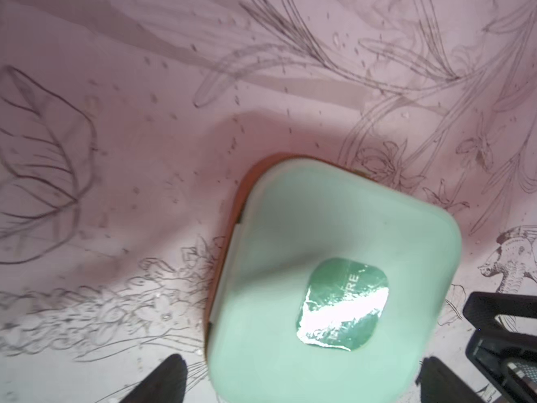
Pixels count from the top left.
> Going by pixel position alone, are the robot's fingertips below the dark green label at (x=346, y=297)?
yes
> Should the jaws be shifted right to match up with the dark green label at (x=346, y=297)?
yes
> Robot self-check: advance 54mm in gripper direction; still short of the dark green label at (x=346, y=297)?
no
